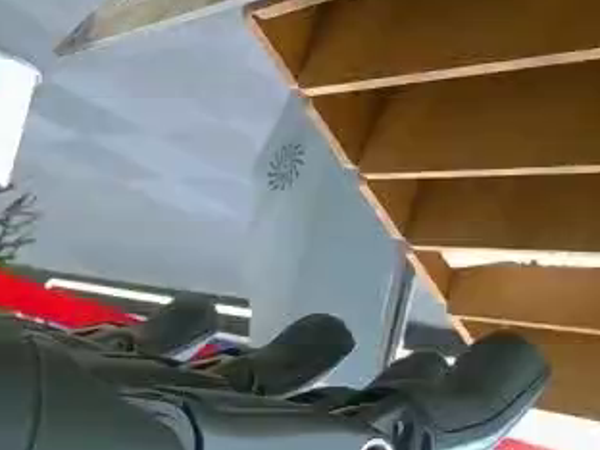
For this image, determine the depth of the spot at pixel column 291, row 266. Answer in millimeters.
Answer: 1337 mm
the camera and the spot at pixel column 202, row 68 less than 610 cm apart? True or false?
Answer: true
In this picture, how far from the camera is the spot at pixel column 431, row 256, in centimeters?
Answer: 22.2 cm
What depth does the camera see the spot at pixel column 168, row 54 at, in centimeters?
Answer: 247.7 cm
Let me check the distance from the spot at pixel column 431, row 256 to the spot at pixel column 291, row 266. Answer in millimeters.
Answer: 1117 mm
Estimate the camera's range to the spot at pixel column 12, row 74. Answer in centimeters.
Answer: 289.1 cm
